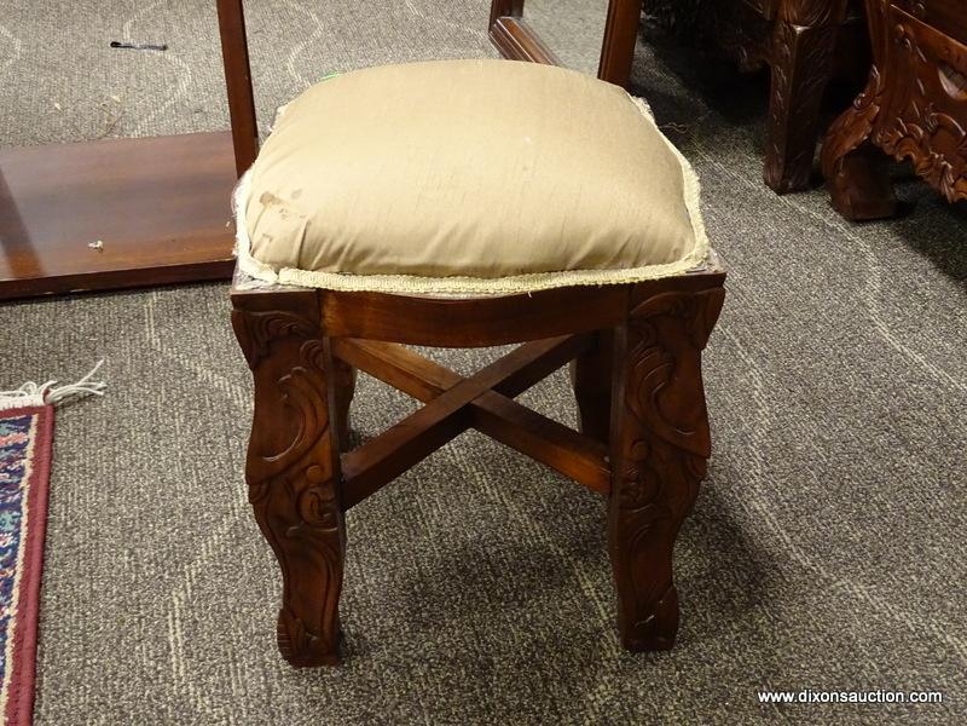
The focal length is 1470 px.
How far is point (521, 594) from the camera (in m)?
1.53
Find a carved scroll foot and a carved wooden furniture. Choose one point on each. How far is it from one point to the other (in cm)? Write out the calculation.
Carved scroll foot: at (294, 465), depth ≈ 130.1 cm
Carved wooden furniture: at (559, 329), depth ≈ 126.1 cm
Offset in the image plane ≈ 26.1 cm
Depth offset = 130.1 − 126.1 = 4.0 cm
Total distance = √(offset in the image plane² + depth offset²) = √(26.1² + 4.0²) = 26.4 cm
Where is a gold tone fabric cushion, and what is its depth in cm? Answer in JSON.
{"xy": [468, 184], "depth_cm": 121.3}
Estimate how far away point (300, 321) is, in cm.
123.2
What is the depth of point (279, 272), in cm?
121.7
